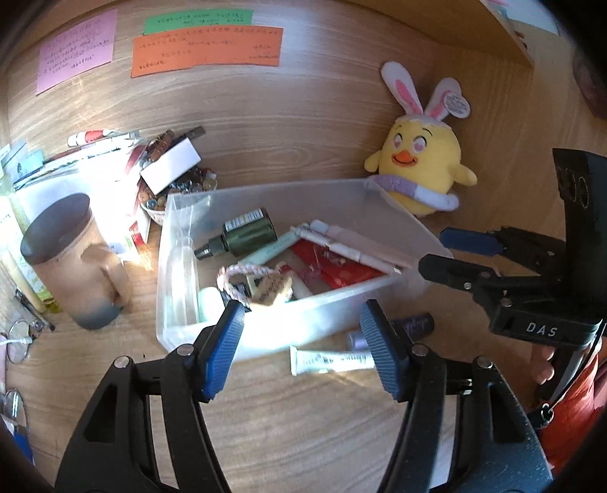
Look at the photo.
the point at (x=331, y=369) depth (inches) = 6.8
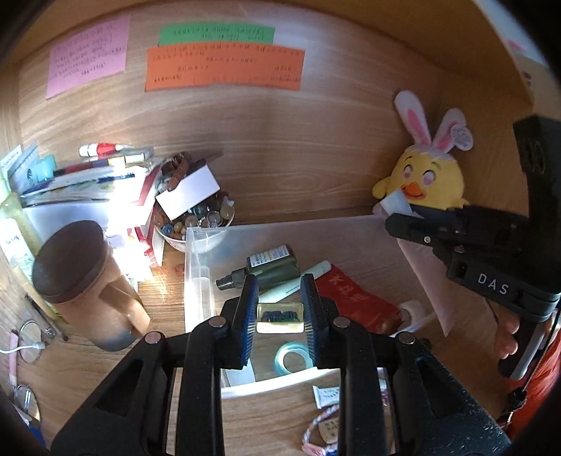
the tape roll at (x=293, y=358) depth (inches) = 7.4
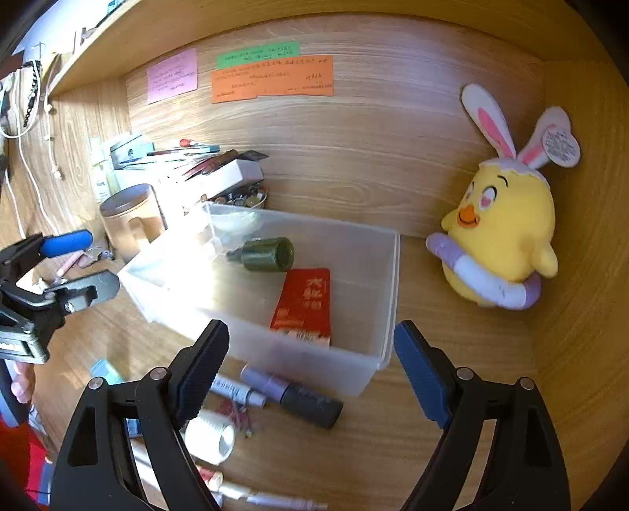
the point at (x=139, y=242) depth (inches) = 10.0
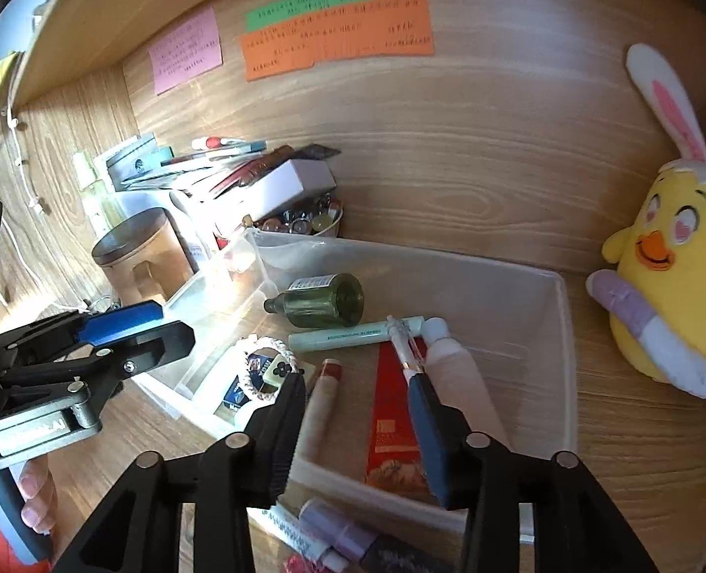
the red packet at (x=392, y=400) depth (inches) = 7.3
